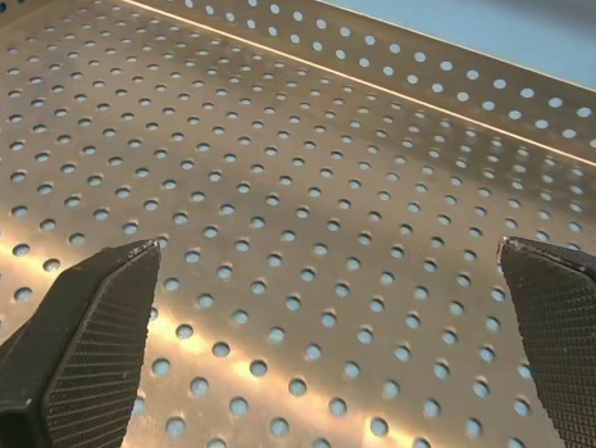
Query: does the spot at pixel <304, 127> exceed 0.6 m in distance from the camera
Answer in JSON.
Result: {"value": false}
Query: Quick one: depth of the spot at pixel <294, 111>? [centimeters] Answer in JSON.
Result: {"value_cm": 30.5}
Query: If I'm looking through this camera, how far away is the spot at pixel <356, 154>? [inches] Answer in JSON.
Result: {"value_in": 11.5}
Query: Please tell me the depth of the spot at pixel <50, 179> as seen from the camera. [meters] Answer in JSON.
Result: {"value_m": 0.240}
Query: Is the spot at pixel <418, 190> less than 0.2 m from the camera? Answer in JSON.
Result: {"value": false}
